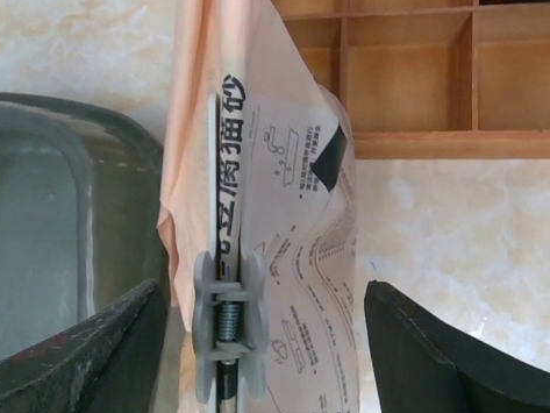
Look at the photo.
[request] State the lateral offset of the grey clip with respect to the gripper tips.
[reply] Looks like 1.6 cm to the left.
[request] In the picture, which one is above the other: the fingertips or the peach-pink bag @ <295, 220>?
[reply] In the picture, the peach-pink bag @ <295, 220> is above the fingertips.
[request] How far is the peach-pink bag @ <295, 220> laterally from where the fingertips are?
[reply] Roughly 1.1 cm to the right.
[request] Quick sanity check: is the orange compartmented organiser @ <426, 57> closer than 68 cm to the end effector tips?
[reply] yes
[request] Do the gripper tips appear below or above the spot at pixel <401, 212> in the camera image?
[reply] In the camera image, the gripper tips are below the spot at pixel <401, 212>.
